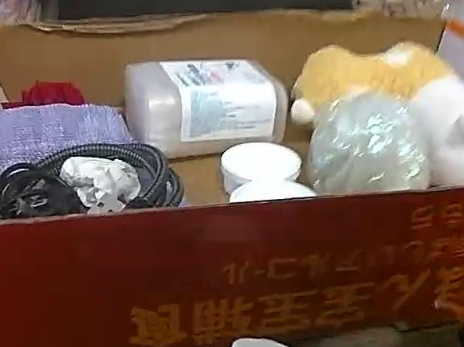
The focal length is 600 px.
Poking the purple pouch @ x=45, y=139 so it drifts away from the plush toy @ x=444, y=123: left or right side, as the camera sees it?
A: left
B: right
B

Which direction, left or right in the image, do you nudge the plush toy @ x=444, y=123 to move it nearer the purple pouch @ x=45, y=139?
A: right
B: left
B

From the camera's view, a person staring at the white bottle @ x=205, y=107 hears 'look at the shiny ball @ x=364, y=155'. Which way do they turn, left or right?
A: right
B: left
A

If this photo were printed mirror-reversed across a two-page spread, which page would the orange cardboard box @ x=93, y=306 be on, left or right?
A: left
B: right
B

